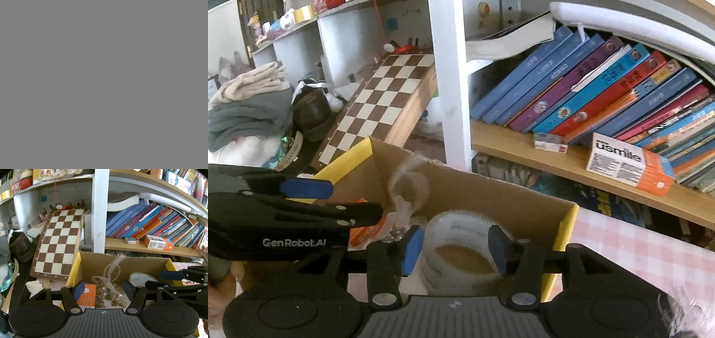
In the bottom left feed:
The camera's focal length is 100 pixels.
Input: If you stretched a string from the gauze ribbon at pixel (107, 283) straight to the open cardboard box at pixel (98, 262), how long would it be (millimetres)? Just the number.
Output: 58
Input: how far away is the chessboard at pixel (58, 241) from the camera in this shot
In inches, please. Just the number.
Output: 11.1
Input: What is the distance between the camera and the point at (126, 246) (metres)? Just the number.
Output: 0.390
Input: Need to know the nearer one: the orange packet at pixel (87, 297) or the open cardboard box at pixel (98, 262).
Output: orange packet
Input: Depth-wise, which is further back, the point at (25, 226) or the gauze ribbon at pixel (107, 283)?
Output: point at (25, 226)
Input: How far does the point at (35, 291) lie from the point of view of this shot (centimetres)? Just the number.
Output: 22.2
